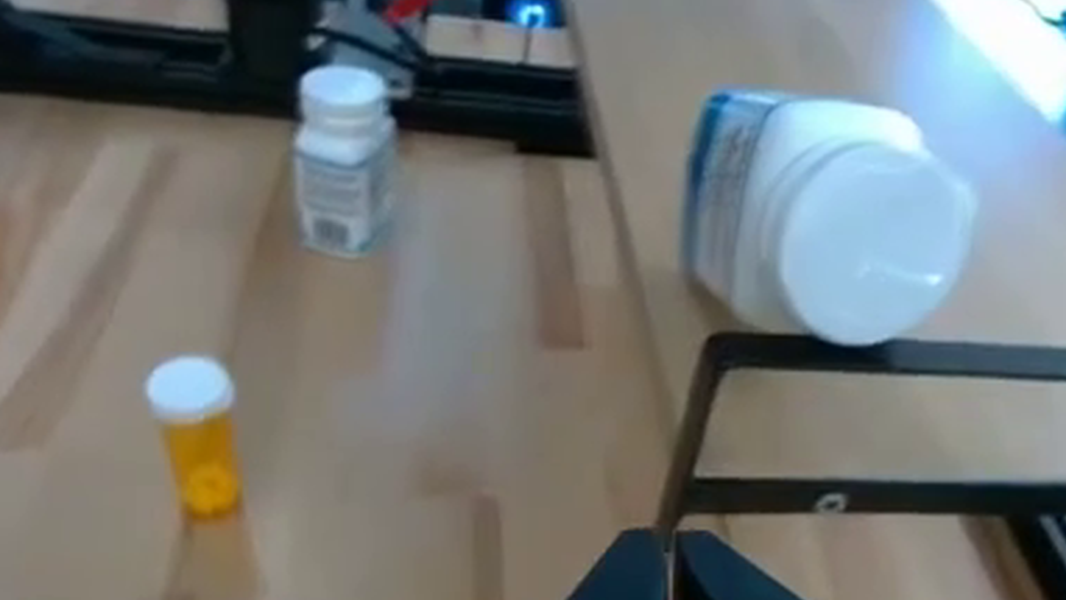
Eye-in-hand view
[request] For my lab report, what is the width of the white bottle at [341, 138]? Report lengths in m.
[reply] 0.048 m
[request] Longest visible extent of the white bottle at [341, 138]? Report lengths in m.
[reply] 0.091 m
